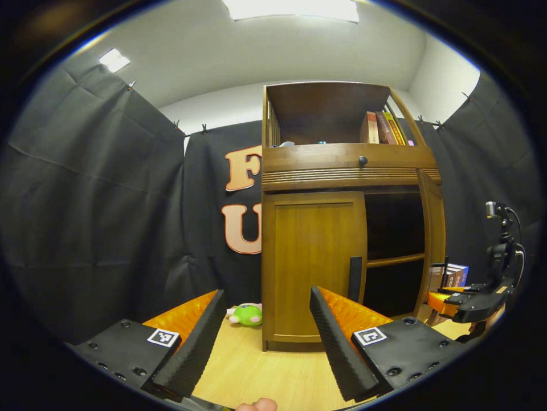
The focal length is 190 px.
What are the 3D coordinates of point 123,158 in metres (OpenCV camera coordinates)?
(-0.695, -0.253, 0.614)

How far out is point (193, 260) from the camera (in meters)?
1.000

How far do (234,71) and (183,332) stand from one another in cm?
256.8

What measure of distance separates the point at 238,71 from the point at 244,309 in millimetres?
2619

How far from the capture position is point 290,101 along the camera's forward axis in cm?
76.9

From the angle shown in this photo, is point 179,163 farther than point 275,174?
Yes

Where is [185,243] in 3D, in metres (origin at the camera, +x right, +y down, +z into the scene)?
(-0.541, 0.265, 1.009)

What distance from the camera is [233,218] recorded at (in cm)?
104.6

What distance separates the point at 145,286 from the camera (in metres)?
0.643

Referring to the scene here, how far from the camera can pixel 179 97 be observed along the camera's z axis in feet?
6.494

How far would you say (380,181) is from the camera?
0.440 metres

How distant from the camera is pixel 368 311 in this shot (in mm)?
93

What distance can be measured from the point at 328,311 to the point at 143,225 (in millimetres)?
933

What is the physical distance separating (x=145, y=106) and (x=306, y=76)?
194.6 centimetres

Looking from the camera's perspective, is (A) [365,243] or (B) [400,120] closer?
(A) [365,243]

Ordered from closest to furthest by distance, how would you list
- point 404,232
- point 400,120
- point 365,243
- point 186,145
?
1. point 365,243
2. point 404,232
3. point 400,120
4. point 186,145

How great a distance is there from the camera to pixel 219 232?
107.4cm
